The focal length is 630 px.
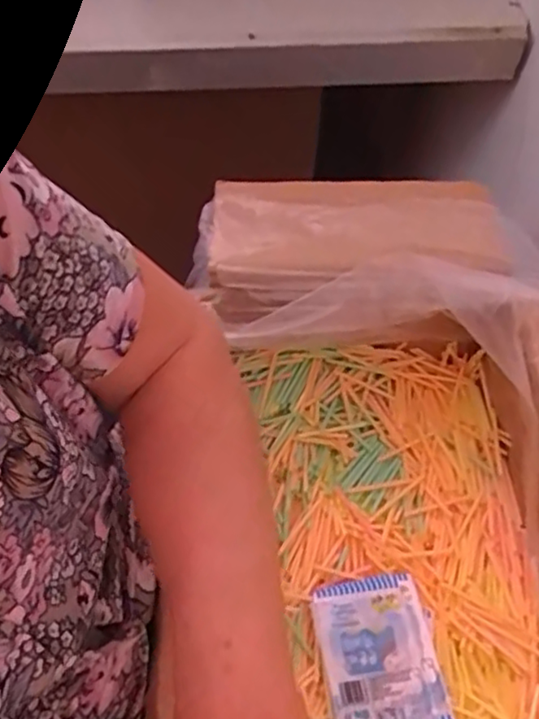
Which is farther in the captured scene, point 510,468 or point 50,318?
point 510,468

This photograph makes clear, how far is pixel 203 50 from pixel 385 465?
0.476 metres

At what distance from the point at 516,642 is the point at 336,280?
301 mm

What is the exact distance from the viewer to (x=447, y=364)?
59.5cm

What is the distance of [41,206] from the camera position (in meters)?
0.272

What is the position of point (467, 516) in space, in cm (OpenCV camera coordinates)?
(16.4, 13.0, 52.5)

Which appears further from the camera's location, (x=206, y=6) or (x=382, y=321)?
(x=206, y=6)

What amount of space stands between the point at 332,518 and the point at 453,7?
659mm

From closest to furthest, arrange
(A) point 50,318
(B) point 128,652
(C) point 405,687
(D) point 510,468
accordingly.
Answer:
(A) point 50,318, (B) point 128,652, (C) point 405,687, (D) point 510,468

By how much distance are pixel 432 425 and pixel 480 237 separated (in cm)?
16.7

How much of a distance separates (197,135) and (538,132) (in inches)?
15.68

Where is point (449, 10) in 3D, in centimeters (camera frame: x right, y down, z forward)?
(22.7, -44.0, 79.7)

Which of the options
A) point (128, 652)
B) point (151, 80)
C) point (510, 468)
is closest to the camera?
point (128, 652)

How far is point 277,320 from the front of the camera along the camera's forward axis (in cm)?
50.4

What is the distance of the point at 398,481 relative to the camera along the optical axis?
0.532 metres

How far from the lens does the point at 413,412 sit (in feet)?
1.876

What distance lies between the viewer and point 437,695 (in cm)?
44.2

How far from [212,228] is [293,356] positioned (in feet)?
0.446

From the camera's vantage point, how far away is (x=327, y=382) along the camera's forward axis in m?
0.566

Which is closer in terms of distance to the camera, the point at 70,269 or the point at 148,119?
the point at 70,269

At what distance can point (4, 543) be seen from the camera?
0.264 meters

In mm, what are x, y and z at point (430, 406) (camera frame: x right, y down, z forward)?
(146, 43, 575)

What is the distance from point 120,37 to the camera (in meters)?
0.691
